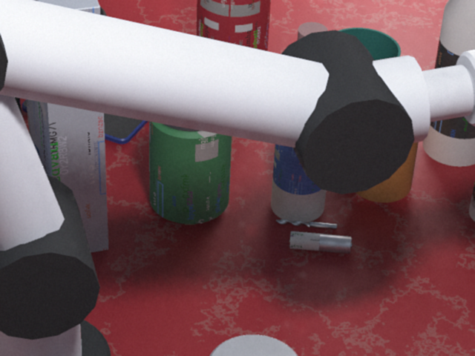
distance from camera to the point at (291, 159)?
Roughly 1.35m.
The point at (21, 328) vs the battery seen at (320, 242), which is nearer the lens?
That would be the point at (21, 328).
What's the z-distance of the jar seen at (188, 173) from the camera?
1.34m, roughly.
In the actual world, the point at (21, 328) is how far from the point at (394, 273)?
roughly 0.44m
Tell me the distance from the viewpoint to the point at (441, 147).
The depth is 1.48m.
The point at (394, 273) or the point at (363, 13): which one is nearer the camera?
The point at (394, 273) is closer.
